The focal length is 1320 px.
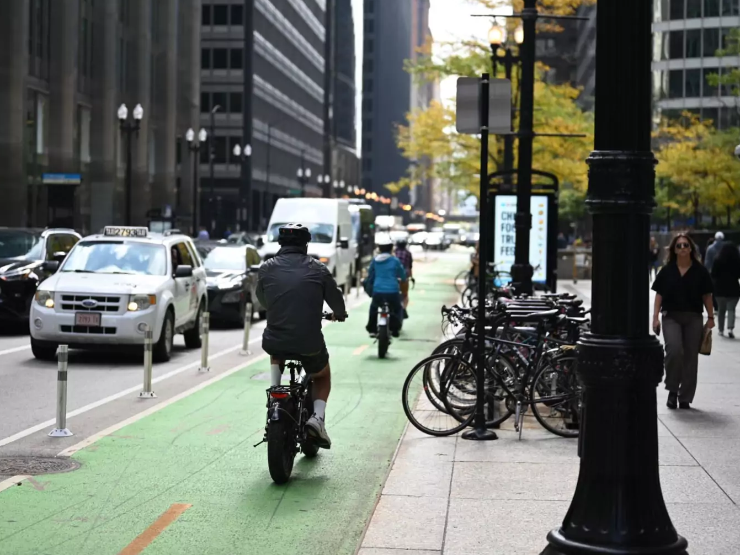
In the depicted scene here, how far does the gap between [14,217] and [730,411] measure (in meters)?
42.2

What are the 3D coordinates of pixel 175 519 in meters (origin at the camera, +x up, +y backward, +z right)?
(-1.55, -8.42, -1.24)

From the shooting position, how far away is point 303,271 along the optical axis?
10.0 metres

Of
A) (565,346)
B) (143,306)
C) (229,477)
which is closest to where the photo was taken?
(229,477)

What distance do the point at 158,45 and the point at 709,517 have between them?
68.8m

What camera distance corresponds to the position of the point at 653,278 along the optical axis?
1963 inches

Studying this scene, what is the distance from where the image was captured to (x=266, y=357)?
804 inches

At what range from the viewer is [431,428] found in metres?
12.3

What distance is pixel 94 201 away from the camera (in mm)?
62703

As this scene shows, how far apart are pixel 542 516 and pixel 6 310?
16.3m

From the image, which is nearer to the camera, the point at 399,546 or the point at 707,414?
the point at 399,546

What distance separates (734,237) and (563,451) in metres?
54.8

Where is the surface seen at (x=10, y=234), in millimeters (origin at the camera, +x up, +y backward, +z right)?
(818, -25141, -6871)

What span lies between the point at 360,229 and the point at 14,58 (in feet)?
49.8

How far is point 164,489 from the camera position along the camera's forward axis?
9.48 m

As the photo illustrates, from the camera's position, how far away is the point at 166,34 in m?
74.5

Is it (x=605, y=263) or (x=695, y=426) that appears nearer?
(x=605, y=263)

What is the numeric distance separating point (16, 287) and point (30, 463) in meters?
13.2

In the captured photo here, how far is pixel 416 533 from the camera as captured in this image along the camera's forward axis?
7883 mm

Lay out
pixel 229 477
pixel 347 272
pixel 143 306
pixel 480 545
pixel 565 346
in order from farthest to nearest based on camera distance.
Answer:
1. pixel 347 272
2. pixel 143 306
3. pixel 565 346
4. pixel 229 477
5. pixel 480 545

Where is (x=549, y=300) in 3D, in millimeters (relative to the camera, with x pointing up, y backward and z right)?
(-256, -14362, 1956)

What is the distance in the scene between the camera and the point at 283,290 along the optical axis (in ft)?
32.6

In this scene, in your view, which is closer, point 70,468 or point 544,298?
point 70,468
